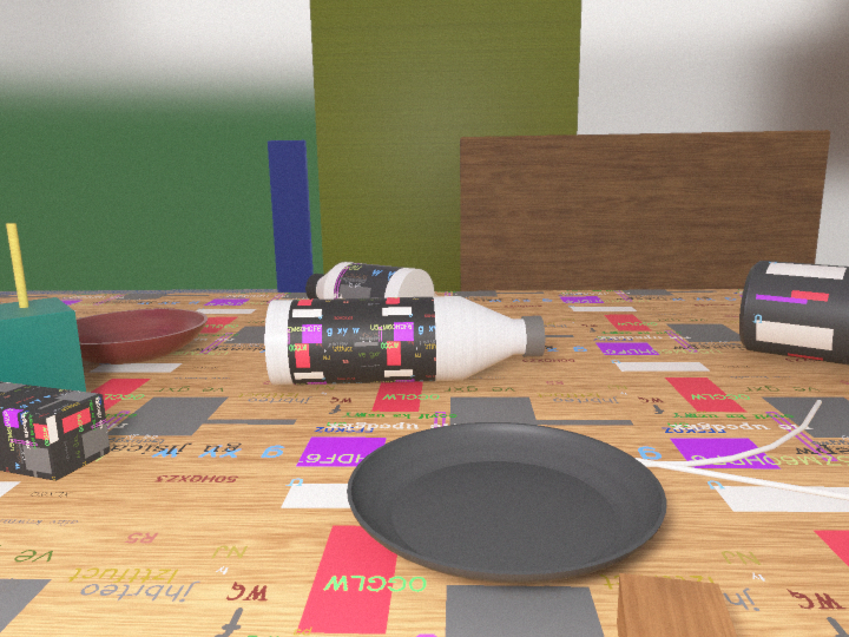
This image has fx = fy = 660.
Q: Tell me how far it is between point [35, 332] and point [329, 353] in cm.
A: 18.4 cm
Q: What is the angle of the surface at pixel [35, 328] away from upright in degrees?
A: 0 degrees
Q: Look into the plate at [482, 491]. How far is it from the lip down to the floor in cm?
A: 1.4 cm
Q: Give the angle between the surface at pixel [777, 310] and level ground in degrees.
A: 82 degrees
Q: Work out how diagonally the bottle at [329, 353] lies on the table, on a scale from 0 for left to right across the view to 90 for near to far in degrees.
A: 2 degrees
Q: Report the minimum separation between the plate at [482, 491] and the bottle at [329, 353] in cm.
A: 10.0 cm
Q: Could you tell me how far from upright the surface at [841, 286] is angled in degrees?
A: 46 degrees
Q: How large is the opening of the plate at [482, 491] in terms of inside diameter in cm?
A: 13.2 cm
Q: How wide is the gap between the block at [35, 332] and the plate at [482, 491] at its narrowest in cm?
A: 23.3 cm
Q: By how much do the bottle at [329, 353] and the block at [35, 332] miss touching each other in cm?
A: 11.9 cm
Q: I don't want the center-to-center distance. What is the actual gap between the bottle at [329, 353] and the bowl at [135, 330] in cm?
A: 8.6 cm
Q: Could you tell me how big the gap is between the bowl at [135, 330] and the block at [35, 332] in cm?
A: 1.5 cm
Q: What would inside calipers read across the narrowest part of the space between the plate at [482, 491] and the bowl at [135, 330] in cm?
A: 26.5 cm
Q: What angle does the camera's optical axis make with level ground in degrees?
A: 13 degrees
